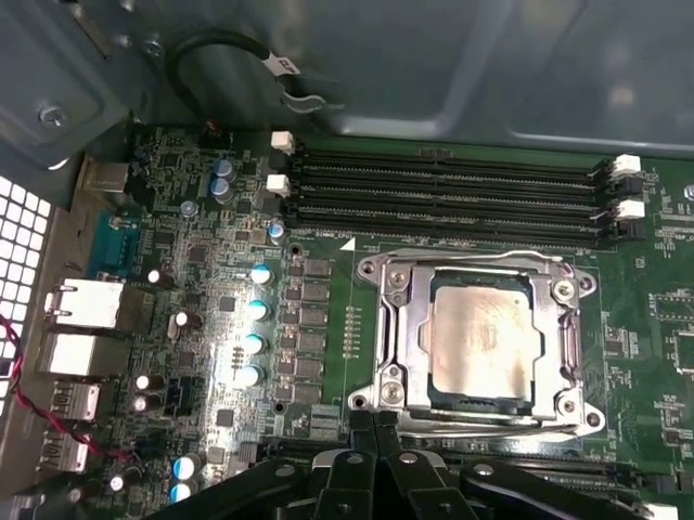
<question>How far is the green motherboard near x=326, y=359 from me, looking through this camera (mm)?</question>
<answer>approximately 178 millimetres</answer>
<question>Find the distance between point x=252, y=264 and the camera. (Unit: mm)</question>
<answer>approximately 187 millimetres</answer>
<question>In the actual world, point x=322, y=198 is how far from the green motherboard near x=326, y=359 (mm)?</question>
<answer>approximately 69 millimetres</answer>
<question>Work out how far point x=323, y=103 is from the camera's viewpoint. (Unit: mm)</question>
<answer>approximately 183 millimetres</answer>
<question>Depth estimate for point x=322, y=198, please. (Unit: mm)</question>
<answer>approximately 191 millimetres</answer>
<question>Quick check: how far is point x=252, y=264 from point x=103, y=217 (mm)?</question>
<answer>approximately 65 millimetres</answer>
